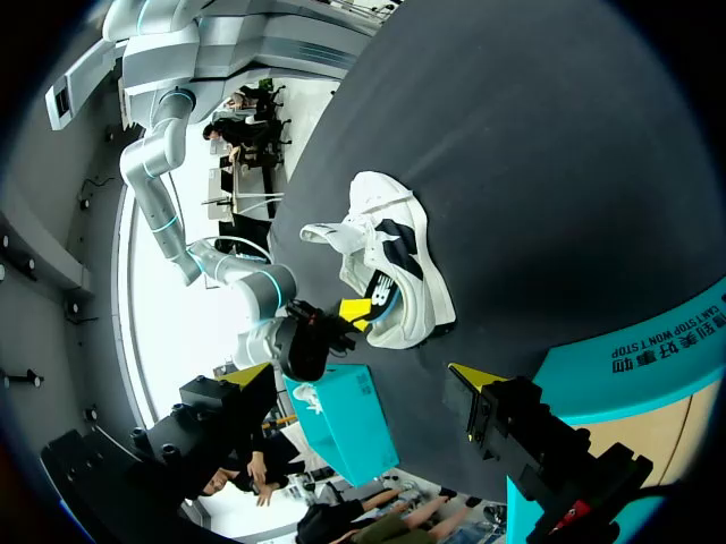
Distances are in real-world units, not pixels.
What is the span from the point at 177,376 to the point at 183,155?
305.9 cm

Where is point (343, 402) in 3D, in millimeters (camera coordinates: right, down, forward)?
(-39, 277, 478)

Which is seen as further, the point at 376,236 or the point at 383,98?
the point at 383,98

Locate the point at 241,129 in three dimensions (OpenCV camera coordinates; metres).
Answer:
(-1.783, -2.205, 2.745)

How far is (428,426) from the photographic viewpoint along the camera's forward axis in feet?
1.279

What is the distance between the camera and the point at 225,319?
2765 mm

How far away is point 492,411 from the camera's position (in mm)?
57

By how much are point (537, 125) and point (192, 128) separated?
514.4 centimetres

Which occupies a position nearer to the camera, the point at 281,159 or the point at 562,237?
the point at 562,237

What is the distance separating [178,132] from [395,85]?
525 mm

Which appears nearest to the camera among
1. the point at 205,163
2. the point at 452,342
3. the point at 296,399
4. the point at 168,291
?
the point at 452,342

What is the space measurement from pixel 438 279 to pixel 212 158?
441.0cm

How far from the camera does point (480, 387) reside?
71mm

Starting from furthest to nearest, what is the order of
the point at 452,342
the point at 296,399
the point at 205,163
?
the point at 205,163 → the point at 296,399 → the point at 452,342

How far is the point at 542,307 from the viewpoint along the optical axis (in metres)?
0.213

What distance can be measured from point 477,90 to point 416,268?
0.267 metres

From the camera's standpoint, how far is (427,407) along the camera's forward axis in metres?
0.389

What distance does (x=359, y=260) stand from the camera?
13.46 inches

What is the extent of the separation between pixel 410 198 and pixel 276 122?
3.783 m

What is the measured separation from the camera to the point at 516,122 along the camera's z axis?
191 millimetres

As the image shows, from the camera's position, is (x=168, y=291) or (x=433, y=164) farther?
(x=168, y=291)

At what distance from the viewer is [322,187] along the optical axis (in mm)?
591

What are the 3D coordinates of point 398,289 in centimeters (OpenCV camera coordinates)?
(4.9, 1.5, 30.8)
